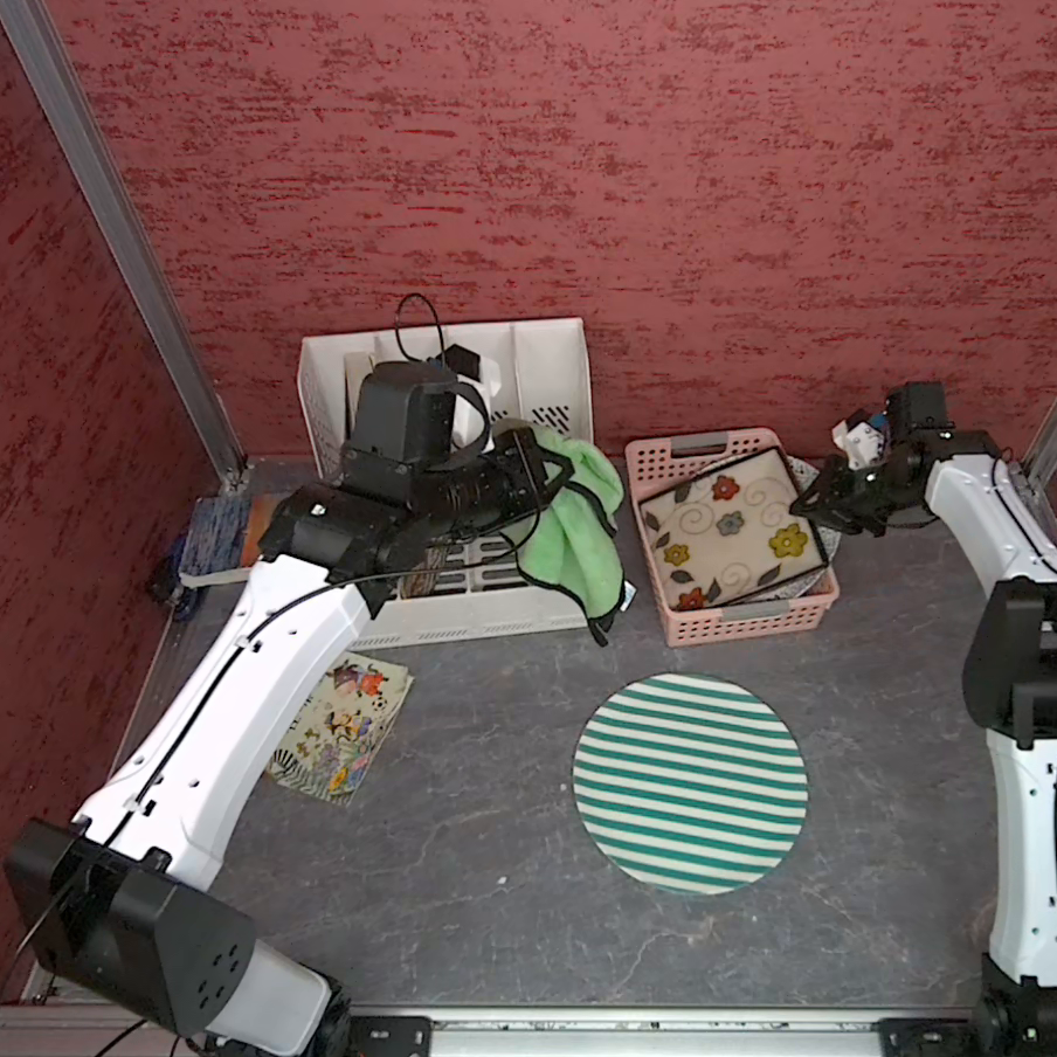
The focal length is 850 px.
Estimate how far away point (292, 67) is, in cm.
84.2
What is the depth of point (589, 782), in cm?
92.3
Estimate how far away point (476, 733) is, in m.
0.964
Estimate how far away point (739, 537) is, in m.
1.089
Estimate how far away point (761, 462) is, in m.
1.122
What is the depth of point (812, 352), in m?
1.123
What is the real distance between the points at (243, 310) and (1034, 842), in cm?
103.6
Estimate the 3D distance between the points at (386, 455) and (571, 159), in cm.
52.1
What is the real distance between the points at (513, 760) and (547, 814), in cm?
7.3
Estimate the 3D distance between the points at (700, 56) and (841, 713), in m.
0.717
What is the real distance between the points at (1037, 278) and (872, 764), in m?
0.624
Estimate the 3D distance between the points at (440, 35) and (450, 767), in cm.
75.0
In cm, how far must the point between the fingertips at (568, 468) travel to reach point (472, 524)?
13.3
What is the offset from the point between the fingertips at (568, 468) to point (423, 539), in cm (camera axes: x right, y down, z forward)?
-9.1, 6.3, -17.8
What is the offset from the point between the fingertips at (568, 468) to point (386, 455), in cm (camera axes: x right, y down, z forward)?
-11.2, 0.8, -19.3
